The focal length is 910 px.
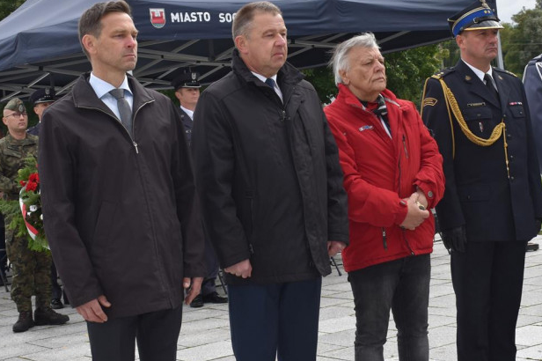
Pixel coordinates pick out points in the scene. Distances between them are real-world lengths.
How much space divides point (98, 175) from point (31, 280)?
5421 mm

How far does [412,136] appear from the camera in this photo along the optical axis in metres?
4.52

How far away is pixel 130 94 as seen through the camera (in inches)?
150

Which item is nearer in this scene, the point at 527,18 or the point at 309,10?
the point at 309,10

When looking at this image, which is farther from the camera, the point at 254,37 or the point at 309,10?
the point at 309,10

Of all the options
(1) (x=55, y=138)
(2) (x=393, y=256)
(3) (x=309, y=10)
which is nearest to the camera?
(1) (x=55, y=138)

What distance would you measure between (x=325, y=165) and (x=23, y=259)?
17.1 ft

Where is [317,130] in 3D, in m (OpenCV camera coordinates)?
(0.21, -0.23, 4.17)

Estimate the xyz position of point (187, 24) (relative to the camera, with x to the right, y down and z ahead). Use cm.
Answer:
(-84, -159, 926)

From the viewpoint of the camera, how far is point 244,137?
13.2ft

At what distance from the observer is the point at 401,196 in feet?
14.7

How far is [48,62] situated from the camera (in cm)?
1223

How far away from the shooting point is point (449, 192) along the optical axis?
183 inches

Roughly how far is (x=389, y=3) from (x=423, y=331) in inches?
242

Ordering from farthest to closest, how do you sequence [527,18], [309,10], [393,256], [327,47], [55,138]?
1. [527,18]
2. [327,47]
3. [309,10]
4. [393,256]
5. [55,138]

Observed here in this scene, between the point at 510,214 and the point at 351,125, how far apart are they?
3.21 feet

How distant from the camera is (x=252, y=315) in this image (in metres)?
4.04

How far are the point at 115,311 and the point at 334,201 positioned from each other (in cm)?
116

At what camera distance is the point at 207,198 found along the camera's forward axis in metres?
3.99

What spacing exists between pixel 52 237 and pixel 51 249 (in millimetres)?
57

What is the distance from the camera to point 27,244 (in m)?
8.66

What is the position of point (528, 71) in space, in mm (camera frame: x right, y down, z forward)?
(1488, -629, 5165)

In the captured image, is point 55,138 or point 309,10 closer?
point 55,138
